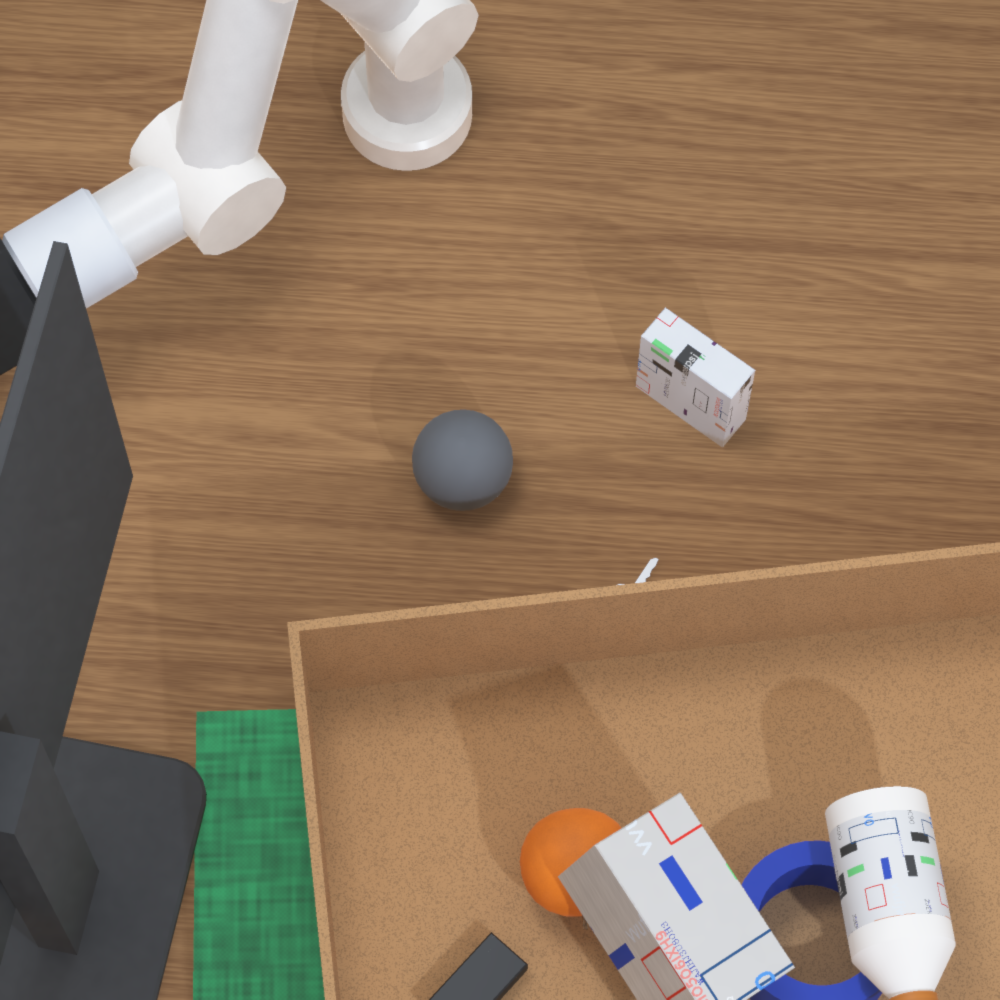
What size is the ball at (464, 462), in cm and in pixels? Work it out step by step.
Physical size ≈ 6.6 cm
Edges: (426, 424), (498, 495)
Size in the image = √((498 - 426)² + (495 - 424)²) = 101 px
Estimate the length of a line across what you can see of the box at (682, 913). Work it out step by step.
Physical size ≈ 9.3 cm
Edges: (612, 960), (736, 879)
Size in the image = √((736 - 612)² + (960 - 879)²) = 148 px
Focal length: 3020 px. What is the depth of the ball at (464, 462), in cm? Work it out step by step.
Distance = focal length · physical size / size in the image = 3020 · 6.6 / 101 = 197.3 cm
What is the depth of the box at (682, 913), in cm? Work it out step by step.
Distance = focal length · physical size / size in the image = 3020 · 9.3 / 148 = 189.8 cm
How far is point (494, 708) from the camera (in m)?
1.954
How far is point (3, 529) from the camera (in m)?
1.593
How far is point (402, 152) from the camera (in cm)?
208.1
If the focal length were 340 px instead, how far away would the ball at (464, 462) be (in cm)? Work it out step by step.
Distance = focal length · physical size / size in the image = 340 · 6.6 / 101 = 22.2 cm
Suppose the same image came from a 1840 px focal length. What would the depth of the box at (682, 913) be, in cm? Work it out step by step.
Distance = focal length · physical size / size in the image = 1840 · 9.3 / 148 = 115.6 cm
